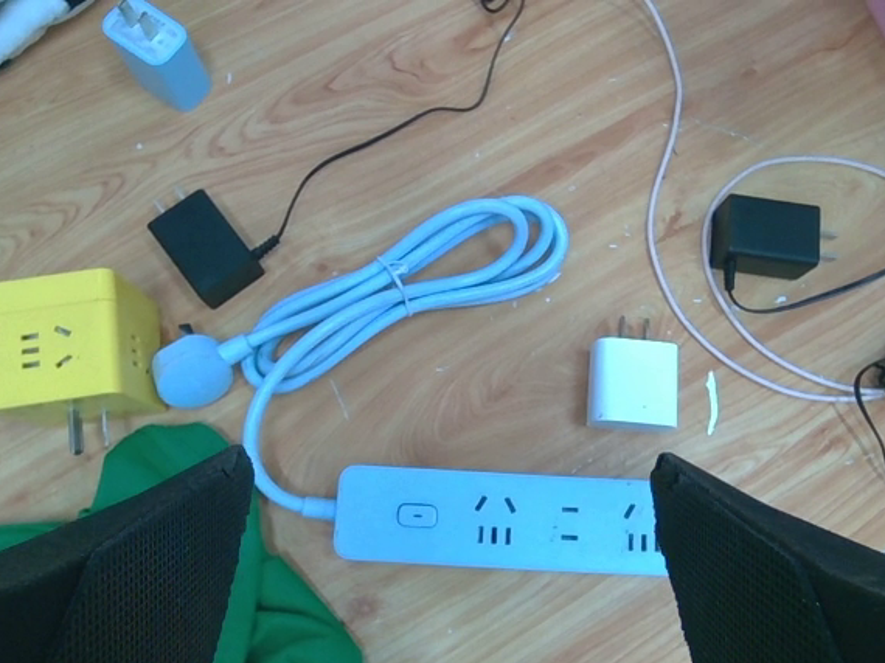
Prompt: Which half of the picture (left or right) would you mask so that the plug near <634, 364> disappears?
(A) left
(B) right
Response: B

Prompt: A horizontal scan of the image sees the yellow cube adapter near <70, 325> before the plug. At which edge, left or right, does the scan finish?
(A) left
(B) right
Response: B

Prompt: To drag the black adapter near <213, 256> away from the yellow cube adapter near <70, 325>, should I pull it rightward in the picture?
(A) no
(B) yes
Response: B

Prompt: Scanning upward from the bottom edge of the image, which of the plug or the black adapter near <213, 256> do you hit last?
(A) the plug
(B) the black adapter
Response: B

